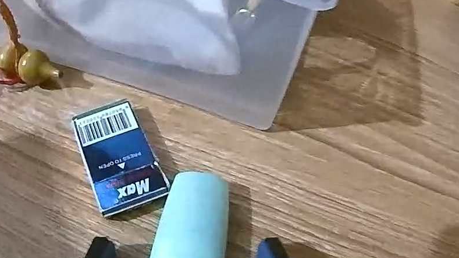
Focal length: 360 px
Along the viewing direction, how far away is the small blue box, in cm? Leave out the unit.
13.6
Estimate the small blue box's real width, not how big it looks in the image. Give it in cm. Leave out the unit.
2.6
